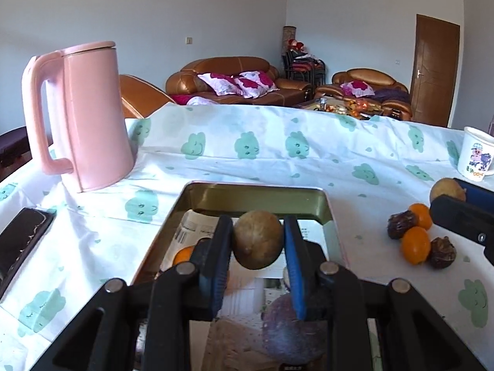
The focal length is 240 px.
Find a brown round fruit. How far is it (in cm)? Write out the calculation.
Pixel: (258, 231)
Endpoints: (257, 210), (257, 269)
Size in pixels = 269 - 210 = 59 px
Actual size ≈ 2.8 cm
Distance from the camera = focal length × actual size / size in pixels = 240 × 2.8 / 59 = 11.4 cm
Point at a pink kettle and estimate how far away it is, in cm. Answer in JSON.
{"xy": [80, 76], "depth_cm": 24.0}
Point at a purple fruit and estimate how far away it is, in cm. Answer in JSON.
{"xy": [291, 340], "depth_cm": 10.5}
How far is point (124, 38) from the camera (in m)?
1.91
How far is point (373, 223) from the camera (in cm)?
25.7
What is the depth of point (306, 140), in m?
0.44
